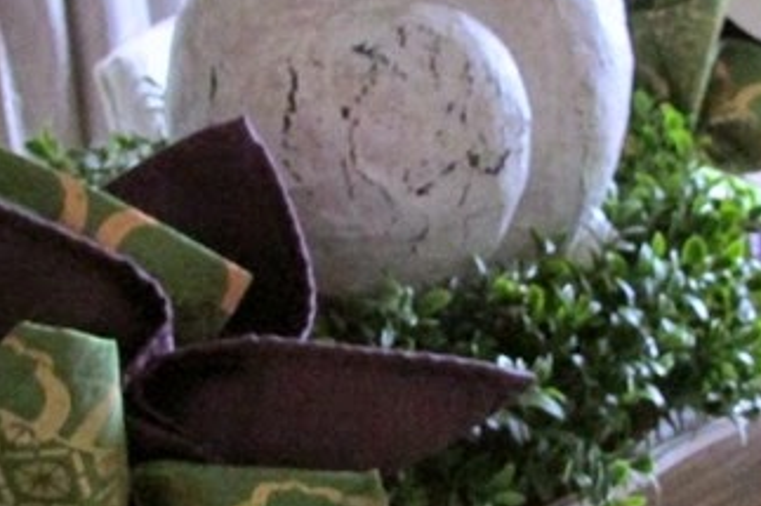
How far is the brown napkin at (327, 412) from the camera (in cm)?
41.8
